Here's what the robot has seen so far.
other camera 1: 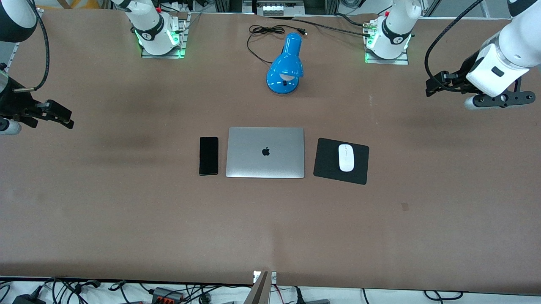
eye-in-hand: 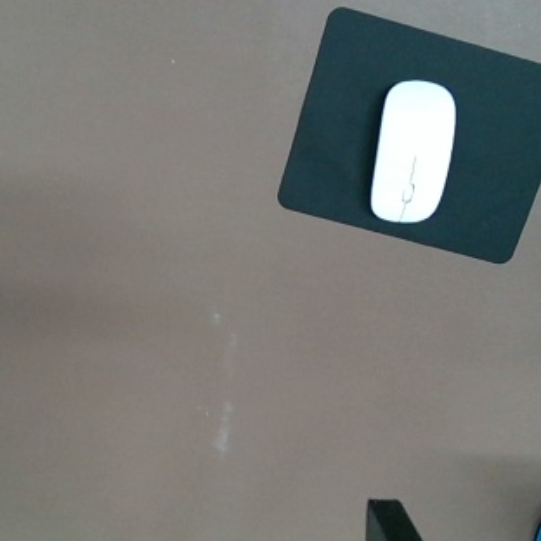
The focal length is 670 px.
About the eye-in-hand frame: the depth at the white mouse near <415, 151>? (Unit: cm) 52.5 cm
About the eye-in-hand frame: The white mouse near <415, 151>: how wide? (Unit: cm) 5.9 cm
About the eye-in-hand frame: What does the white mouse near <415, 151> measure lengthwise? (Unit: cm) 11.0 cm
